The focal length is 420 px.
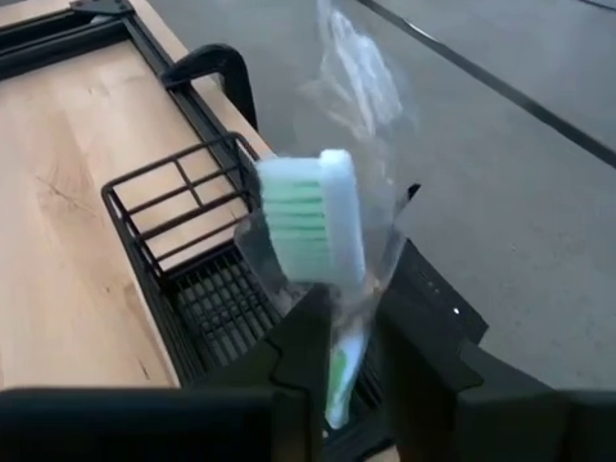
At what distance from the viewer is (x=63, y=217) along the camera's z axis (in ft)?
1.063

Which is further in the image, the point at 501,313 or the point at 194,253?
the point at 501,313

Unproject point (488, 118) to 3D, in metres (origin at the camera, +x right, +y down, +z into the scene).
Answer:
(0.716, -0.445, 1.646)

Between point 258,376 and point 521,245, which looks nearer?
point 258,376

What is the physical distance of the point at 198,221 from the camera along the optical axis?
1.037ft

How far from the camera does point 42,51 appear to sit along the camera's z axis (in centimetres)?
44.6

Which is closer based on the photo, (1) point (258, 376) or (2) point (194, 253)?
(1) point (258, 376)

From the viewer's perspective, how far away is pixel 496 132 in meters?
1.593

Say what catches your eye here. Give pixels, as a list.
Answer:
- clear wrapper [366, 93]

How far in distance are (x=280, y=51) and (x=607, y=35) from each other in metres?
1.560

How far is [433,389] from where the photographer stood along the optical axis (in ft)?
0.220

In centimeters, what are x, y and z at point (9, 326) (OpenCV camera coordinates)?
(-19.3, 6.2, 27.1)

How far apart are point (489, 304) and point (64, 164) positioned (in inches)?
44.30

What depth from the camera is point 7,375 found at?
0.251 m

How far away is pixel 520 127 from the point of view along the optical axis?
160.6cm

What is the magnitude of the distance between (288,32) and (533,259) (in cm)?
158.5

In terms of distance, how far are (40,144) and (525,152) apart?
1.563 meters

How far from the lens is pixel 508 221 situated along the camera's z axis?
1.347m
